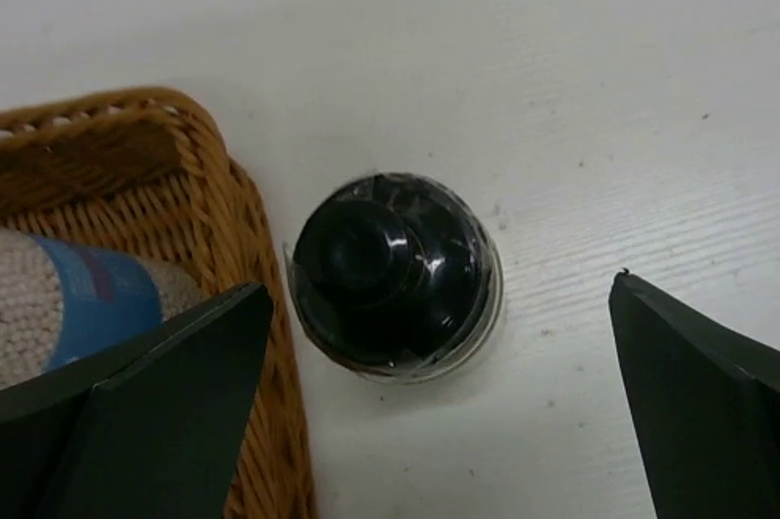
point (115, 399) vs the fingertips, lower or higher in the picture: Lower
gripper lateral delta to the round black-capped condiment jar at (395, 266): Left 0.9 centimeters
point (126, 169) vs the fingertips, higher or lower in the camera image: Higher
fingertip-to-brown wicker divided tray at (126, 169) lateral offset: Left 14.6 centimeters
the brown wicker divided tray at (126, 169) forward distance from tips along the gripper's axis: 11.6 centimeters
